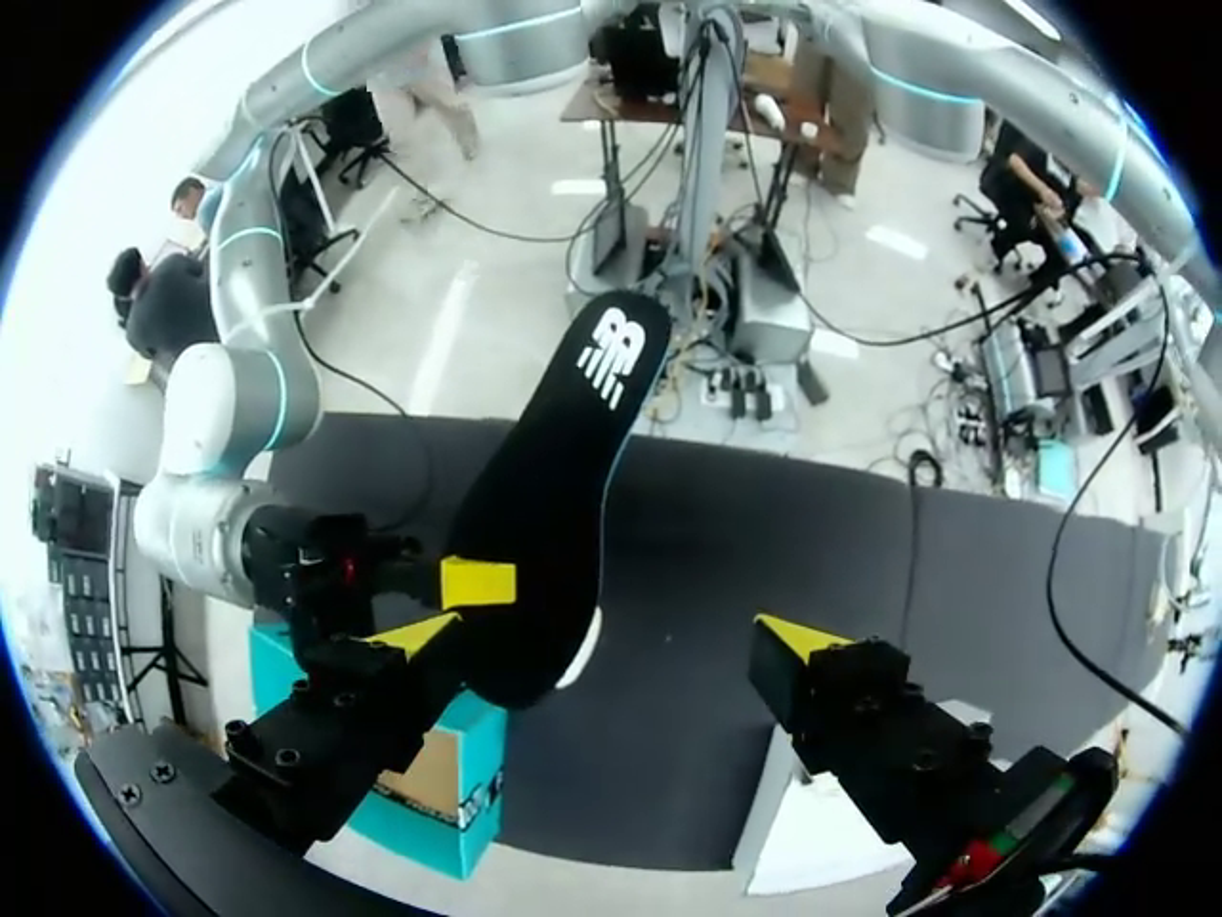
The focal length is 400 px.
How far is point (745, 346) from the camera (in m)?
1.206
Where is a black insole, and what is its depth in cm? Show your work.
Pixel: (531, 507)
Edge pixels: (480, 474), (603, 509)
Apparent size = √((603 − 480)² + (509 − 474)²) = 128 px
Physical size ≈ 7.0 cm
Depth = focal length × physical size / apparent size = 400 × 7.0 / 128 = 21.9 cm
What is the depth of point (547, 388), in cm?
21.5
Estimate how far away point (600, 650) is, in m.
0.507
